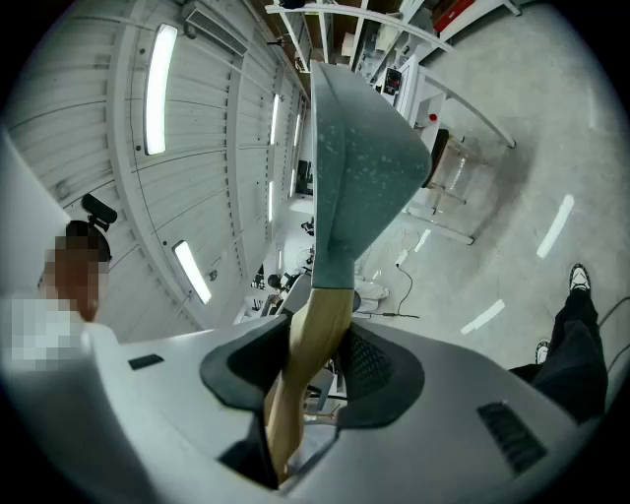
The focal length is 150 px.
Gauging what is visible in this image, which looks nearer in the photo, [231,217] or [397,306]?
[397,306]

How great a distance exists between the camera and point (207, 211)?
2212mm

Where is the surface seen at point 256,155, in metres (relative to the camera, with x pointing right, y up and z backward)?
(-1.525, 2.403, -3.381)

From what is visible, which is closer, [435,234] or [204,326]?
[435,234]

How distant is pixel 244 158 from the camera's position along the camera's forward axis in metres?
2.92

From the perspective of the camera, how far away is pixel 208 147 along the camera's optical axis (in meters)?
1.78

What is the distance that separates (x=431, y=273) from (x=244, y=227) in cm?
396.7

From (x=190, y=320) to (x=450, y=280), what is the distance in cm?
351.4

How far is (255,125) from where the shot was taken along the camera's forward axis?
282.6 cm

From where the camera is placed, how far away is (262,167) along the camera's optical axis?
155.08 inches

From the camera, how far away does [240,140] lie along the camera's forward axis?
252.1 cm

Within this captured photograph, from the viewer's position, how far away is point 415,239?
1387mm

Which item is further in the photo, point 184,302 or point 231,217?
point 231,217

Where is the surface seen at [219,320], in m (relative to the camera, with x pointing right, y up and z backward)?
(-2.278, -1.758, -2.964)

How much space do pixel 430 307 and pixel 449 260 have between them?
16.35 inches

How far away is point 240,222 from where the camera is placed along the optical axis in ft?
10.18

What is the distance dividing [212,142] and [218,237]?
1771 millimetres

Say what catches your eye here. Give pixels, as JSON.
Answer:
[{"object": "pan", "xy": [359, 148]}, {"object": "handle", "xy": [309, 335]}]
